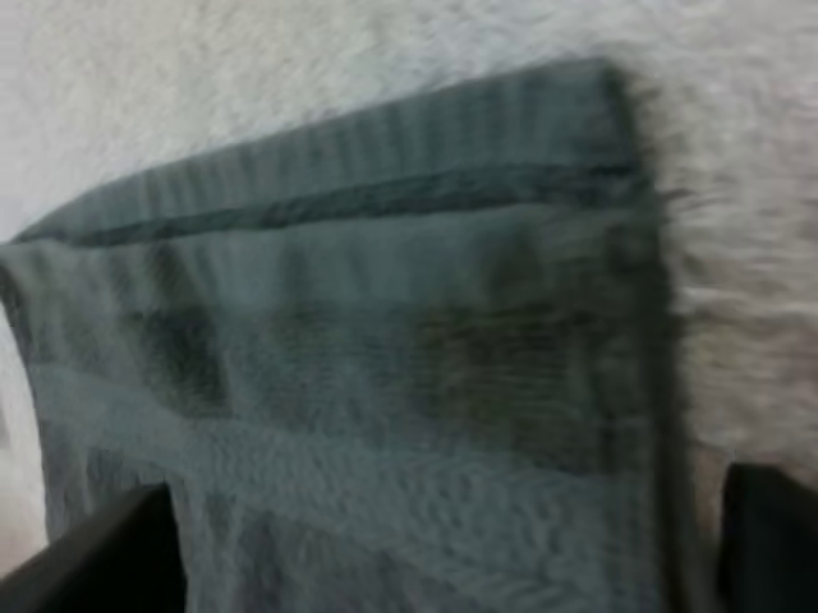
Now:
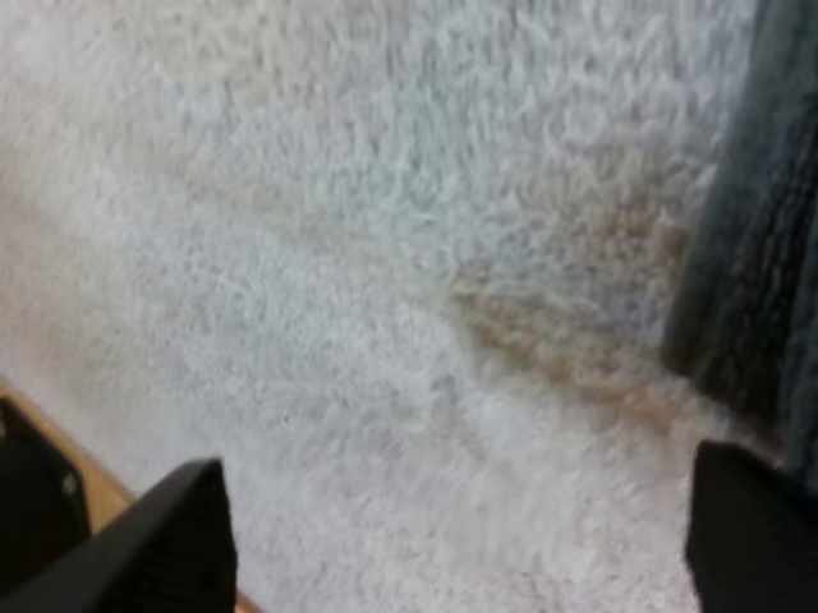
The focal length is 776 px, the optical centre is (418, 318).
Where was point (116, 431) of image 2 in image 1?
out of view
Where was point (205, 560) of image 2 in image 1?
on the gripper
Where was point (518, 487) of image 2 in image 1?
out of view
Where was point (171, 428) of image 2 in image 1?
out of view
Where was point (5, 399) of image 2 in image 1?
out of view
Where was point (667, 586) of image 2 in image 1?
out of view
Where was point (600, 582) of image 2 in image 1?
out of view
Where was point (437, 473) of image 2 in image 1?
out of view
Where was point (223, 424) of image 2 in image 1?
out of view
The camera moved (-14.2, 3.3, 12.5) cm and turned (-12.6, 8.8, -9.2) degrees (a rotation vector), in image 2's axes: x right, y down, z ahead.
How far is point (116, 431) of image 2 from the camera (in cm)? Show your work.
Match in image 1: out of view, so can't triangulate
Estimated depth: about 30.2 cm
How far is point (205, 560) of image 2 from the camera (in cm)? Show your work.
Match in image 1: it moves with the camera, so can't triangulate
Estimated depth: about 9.9 cm
